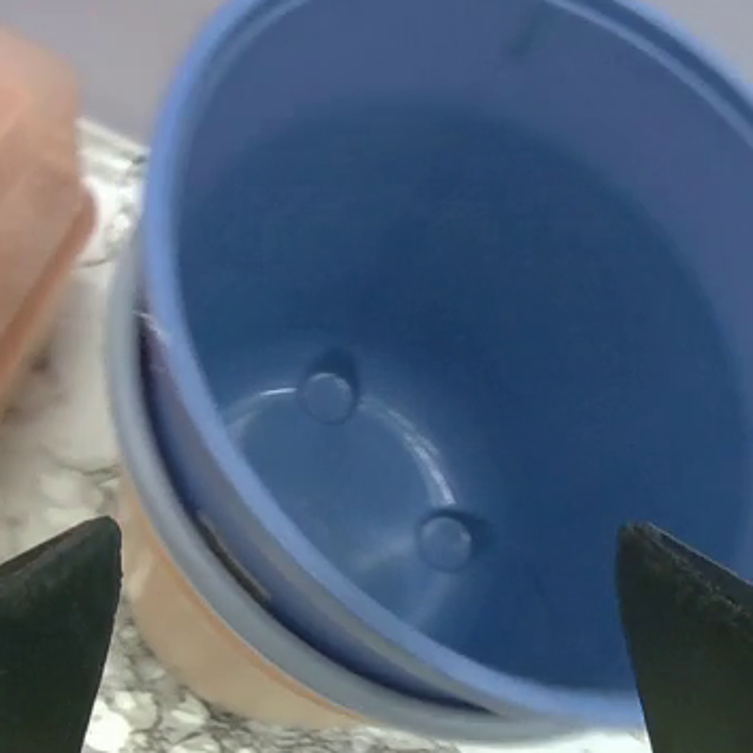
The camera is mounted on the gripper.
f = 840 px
<question>Do I correct left or right to get aligned with the blue container located at 504,291? Tell me briefly.</question>
<answer>Right!</answer>
<question>Could you estimate how far the blue container located at 504,291 is from the camera? Round it. Tell me briefly.</question>
<answer>I'd estimate 40 cm.</answer>
